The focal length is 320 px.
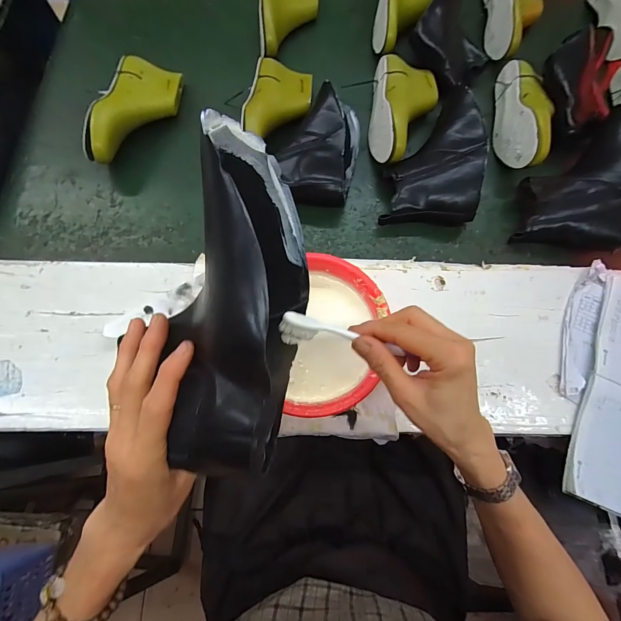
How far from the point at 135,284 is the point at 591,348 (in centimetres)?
64.7

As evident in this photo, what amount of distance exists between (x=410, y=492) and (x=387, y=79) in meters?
0.667

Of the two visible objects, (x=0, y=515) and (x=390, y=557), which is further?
(x=0, y=515)

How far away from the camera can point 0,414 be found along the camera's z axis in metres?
0.416

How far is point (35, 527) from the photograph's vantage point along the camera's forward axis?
469mm

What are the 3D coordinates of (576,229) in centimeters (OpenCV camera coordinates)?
(41.0, -12.4, 49.8)

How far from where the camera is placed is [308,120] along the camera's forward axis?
0.560 metres

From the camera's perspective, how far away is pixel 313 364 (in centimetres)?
39.8

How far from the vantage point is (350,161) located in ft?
1.879

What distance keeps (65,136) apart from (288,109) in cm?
41.2

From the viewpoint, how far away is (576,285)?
479 mm

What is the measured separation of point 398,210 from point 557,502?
0.524 m

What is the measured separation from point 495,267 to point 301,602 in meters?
0.475

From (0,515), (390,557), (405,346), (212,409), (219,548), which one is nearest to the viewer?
(212,409)

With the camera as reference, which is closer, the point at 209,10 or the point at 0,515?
the point at 0,515

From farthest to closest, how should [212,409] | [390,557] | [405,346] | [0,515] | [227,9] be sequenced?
[227,9], [0,515], [390,557], [405,346], [212,409]

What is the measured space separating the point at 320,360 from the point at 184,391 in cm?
20.3

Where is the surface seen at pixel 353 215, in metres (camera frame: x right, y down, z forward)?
(0.074, -0.161, 0.548)

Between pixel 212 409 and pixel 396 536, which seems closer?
pixel 212 409

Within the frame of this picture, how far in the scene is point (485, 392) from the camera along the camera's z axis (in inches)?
17.37

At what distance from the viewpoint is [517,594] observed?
291 millimetres

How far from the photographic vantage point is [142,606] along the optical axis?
97.1 centimetres

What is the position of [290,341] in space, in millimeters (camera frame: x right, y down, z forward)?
(-17, 26, 272)
